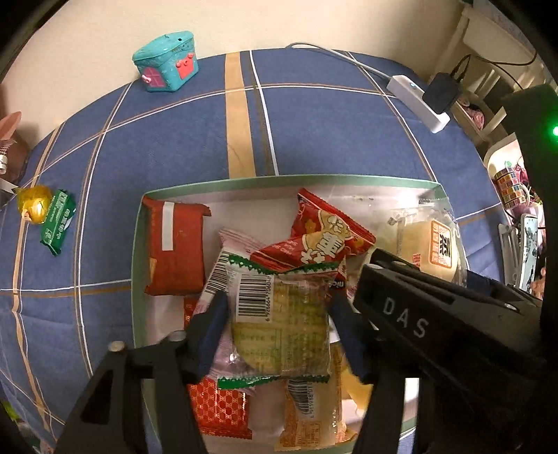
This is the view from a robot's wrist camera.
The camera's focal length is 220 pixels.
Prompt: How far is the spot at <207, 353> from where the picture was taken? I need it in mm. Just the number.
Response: 70

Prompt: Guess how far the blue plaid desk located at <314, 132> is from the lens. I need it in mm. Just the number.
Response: 213

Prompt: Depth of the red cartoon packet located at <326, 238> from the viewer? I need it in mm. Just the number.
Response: 129

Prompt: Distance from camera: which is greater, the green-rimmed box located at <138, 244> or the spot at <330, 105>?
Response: spot at <330, 105>

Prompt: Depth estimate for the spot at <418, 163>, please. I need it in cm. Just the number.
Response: 21.5

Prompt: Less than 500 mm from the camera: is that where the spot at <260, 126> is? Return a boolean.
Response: True

